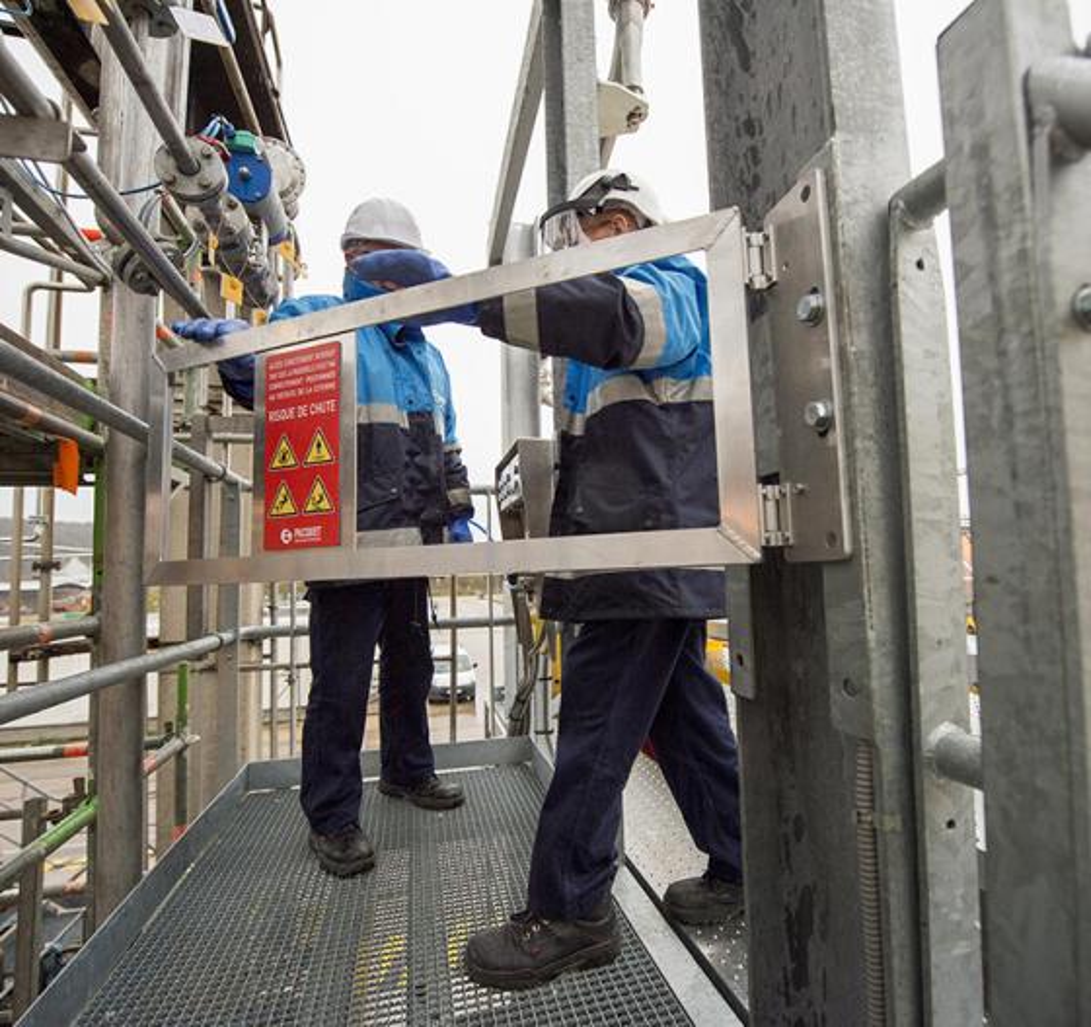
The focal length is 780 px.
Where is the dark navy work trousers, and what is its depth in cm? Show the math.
Location: (610, 741)
Endpoints: (579, 916), (677, 620)
Size in the image = √((677 − 579)² + (916 − 620)²) = 312 px
Real size ≈ 64.4 cm
Depth = focal length × real size / size in the image = 780 × 64.4 / 312 = 161.0 cm
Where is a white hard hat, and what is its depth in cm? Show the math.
Location: (599, 201)
Endpoints: (542, 225), (651, 188)
Size in the image = √((651 − 542)² + (225 − 188)²) = 115 px
Real size ≈ 25.0 cm
Depth = focal length × real size / size in the image = 780 × 25.0 / 115 = 169.6 cm
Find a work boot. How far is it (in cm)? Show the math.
Location: (540, 950)
Endpoints: (466, 963), (620, 934)
Size in the image = √((620 − 466)² + (963 − 934)²) = 157 px
Real size ≈ 32.3 cm
Depth = focal length × real size / size in the image = 780 × 32.3 / 157 = 160.5 cm
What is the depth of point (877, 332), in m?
0.93
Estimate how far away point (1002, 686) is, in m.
0.75
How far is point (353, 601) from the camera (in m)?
2.11
